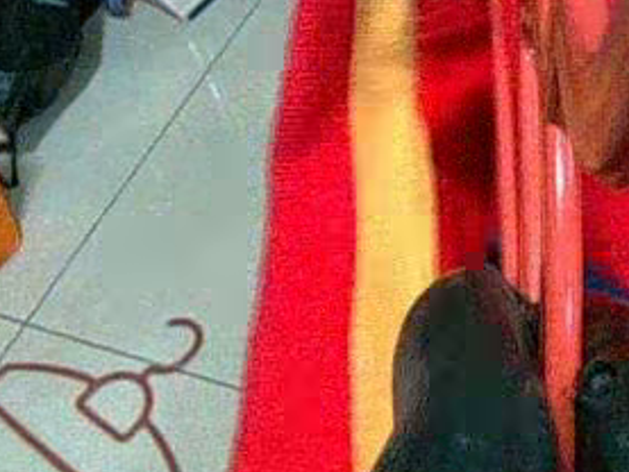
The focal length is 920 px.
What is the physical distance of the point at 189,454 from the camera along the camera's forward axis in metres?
0.88

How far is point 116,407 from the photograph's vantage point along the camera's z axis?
0.94m

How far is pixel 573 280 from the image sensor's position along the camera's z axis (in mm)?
75

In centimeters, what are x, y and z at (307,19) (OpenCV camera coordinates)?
(-0.1, -3.7, 16.0)

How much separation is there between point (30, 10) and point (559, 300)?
3.899ft

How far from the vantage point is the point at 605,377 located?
0.222 ft

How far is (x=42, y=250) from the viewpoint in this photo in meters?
1.09

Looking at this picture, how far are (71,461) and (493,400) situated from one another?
2.975 ft

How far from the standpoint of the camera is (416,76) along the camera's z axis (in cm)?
14.9

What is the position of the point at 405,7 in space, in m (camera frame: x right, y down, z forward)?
(0.015, -0.037, 0.148)

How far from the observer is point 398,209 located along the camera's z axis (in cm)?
14.9

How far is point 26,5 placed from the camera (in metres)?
1.17

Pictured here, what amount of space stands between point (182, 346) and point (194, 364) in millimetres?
27

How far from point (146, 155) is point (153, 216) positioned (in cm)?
9.4

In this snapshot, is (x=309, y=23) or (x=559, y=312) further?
(x=309, y=23)

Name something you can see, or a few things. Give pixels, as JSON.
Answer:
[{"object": "red hanger", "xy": [534, 48]}, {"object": "spare hanger", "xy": [105, 420]}]

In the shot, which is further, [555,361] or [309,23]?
[309,23]
